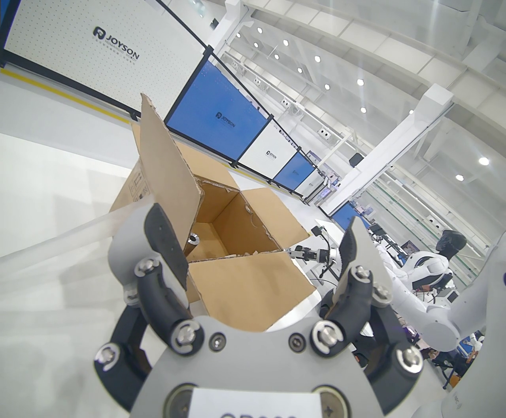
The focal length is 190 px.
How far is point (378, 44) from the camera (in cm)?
530.8
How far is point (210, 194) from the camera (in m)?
0.54
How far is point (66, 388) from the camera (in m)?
0.19
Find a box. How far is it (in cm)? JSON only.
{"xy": [246, 282], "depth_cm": 29.7}
